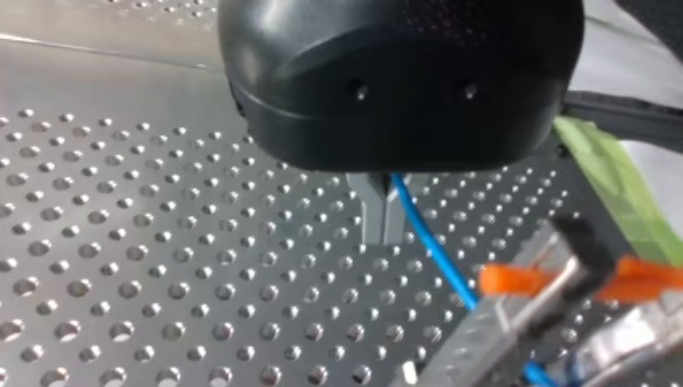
In three-dimensional space, how far apart are the spot at pixel (595, 115) and the spot at pixel (87, 331)?
A) 20.0 cm
B) 44.9 cm
C) 30.0 cm
D) 67.2 cm
Answer: B
In this picture, how far from the camera is the spot at pixel (604, 213)?
A) 74.8 cm
B) 352.2 cm
C) 34.4 cm
D) 162.3 cm
Answer: C
Find which of the spot at pixel (87, 331) and the spot at pixel (62, 105) lies farther from the camera.
A) the spot at pixel (62, 105)
B) the spot at pixel (87, 331)
Answer: A
Between the spot at pixel (62, 105) and the spot at pixel (604, 213), how far is it?
A) 57.2 cm
B) 35.4 cm
Answer: B
Given 80 cm, is the spot at pixel (595, 115) nearer the camera than that?
A) No
B) Yes
Answer: B
Check whether the distance from the camera to the spot at pixel (274, 250) is below 10 cm.
A) Yes
B) No
Answer: B
